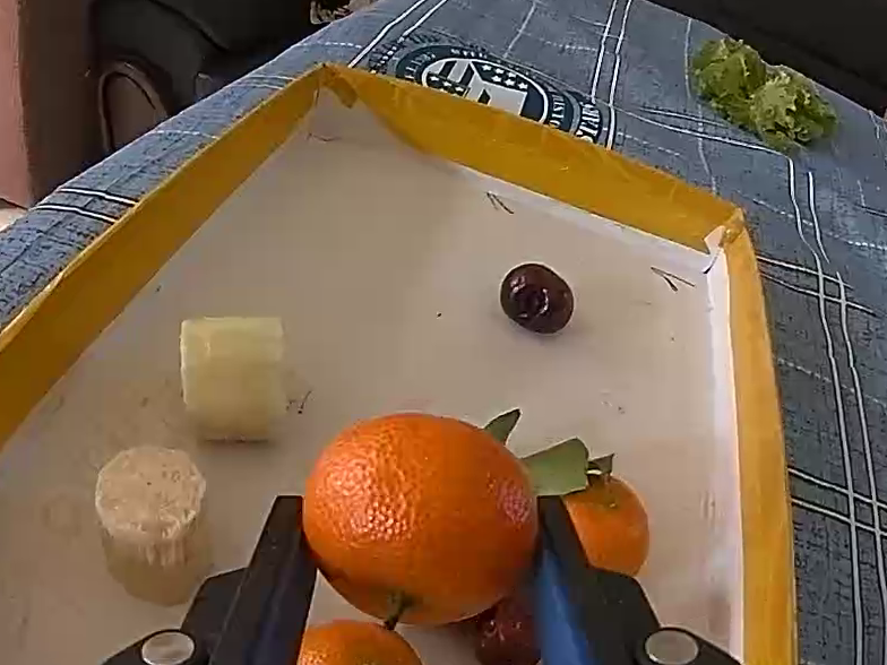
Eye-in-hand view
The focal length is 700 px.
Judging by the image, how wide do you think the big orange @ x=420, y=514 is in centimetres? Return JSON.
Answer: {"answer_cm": 3.6}
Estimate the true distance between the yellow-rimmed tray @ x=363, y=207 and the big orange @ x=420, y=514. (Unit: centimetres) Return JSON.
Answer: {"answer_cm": 22.9}
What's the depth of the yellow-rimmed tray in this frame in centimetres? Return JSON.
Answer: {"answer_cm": 30.9}
